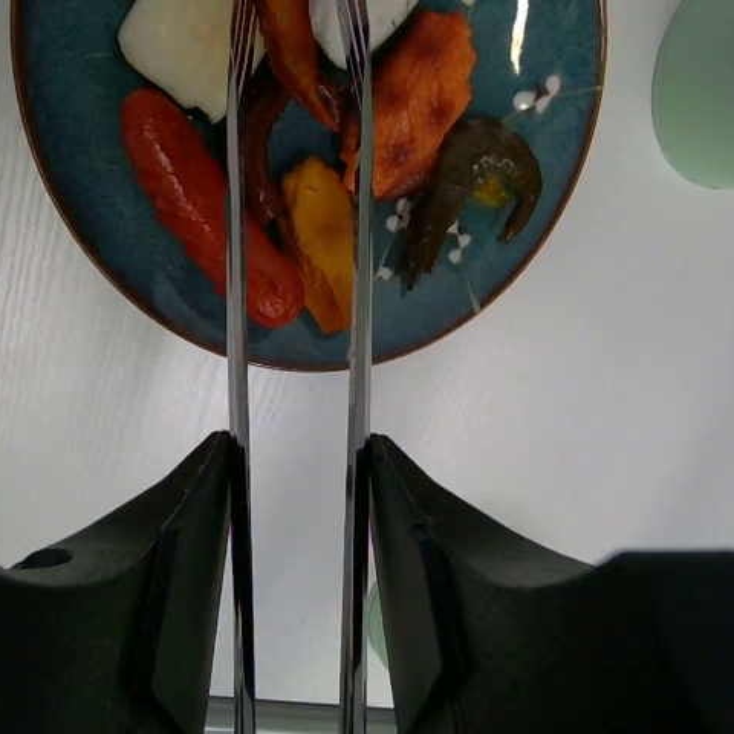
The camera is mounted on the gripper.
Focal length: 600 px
Depth to the dark blue plate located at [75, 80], please.
A. 15.8 inches B. 32.7 inches C. 7.7 inches
C
left or right to line up w/ the white chunk located at [175, 42]?
A. right B. left
B
How far am I from the food located at [422, 90], measured at the fingertips?
A. 40.1 inches B. 5.9 inches C. 21.2 inches D. 11.2 inches
B
Is the gripper's aim off the dark blue plate by no more than 2 inches?
A. No B. Yes
A
